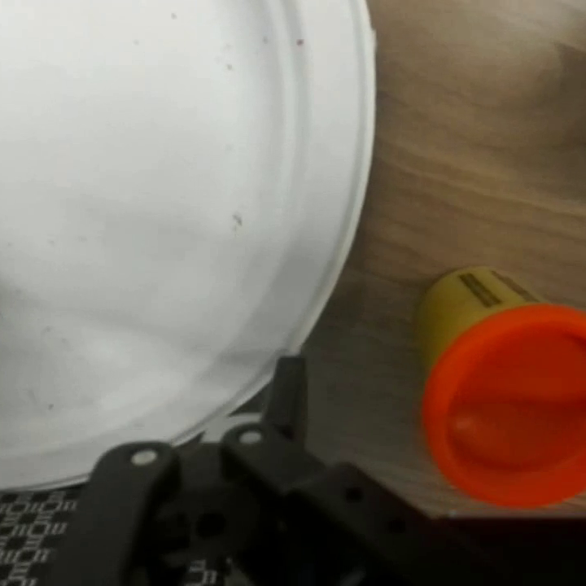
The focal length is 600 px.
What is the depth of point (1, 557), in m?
0.152
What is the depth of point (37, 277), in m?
0.169
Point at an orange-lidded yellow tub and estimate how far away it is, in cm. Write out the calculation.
Pixel: (537, 403)
Edge pixels: (470, 496), (558, 305)
Span in pixels = √((558 - 470)² + (496 - 305)²) = 210 px
True span ≈ 4.9 cm
Distance = focal length · true span / span in pixels = 600 · 4.9 / 210 = 14.0 cm
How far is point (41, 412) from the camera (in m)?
0.177
